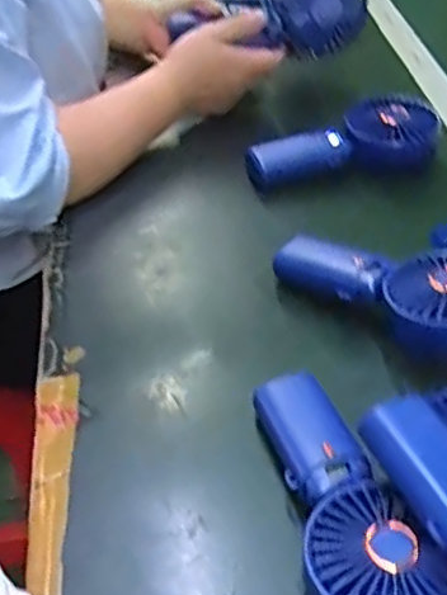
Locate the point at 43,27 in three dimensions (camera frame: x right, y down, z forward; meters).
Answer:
(-0.148, -0.222, 0.623)

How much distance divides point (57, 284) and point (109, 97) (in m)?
0.207

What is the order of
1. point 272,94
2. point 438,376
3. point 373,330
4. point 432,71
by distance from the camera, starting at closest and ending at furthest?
1. point 438,376
2. point 373,330
3. point 272,94
4. point 432,71

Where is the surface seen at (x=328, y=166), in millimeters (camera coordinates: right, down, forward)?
(96, -119, 687)

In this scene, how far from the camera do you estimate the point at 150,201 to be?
0.676m

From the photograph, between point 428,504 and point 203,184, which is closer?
point 428,504

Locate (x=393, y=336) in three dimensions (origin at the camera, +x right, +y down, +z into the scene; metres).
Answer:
(0.122, 0.028, 0.535)

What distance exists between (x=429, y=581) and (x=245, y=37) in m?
0.529

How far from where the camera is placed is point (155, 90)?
70.5 cm

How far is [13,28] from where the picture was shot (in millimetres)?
597

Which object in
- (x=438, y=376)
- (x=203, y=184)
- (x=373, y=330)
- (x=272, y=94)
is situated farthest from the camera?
(x=272, y=94)

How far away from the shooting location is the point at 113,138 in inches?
27.16

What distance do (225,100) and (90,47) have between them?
0.138 meters

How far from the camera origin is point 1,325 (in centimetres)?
80.9

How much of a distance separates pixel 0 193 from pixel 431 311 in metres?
0.334

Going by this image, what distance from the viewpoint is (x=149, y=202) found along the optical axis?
2.216ft

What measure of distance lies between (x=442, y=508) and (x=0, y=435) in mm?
717

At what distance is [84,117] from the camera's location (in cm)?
66.2

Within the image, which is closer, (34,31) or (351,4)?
(34,31)

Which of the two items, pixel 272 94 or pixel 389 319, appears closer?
pixel 389 319

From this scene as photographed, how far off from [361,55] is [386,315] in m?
0.410

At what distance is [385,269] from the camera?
535 millimetres

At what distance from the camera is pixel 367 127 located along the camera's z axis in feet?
2.311
